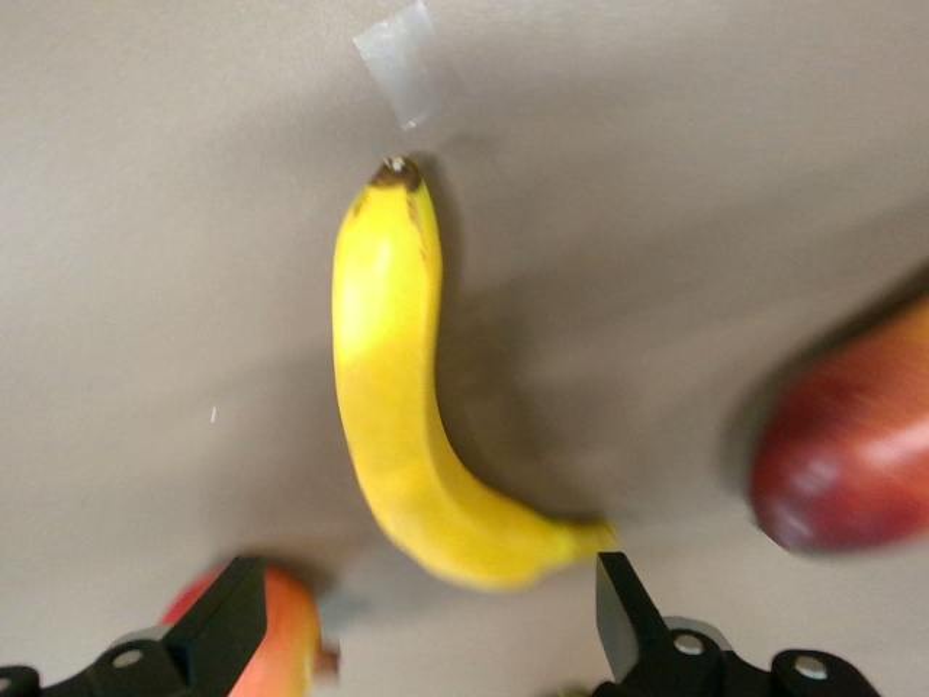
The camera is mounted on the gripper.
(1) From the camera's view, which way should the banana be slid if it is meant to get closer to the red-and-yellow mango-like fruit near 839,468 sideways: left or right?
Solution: Right.
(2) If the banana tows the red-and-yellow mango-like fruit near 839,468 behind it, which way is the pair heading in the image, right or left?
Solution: Left.
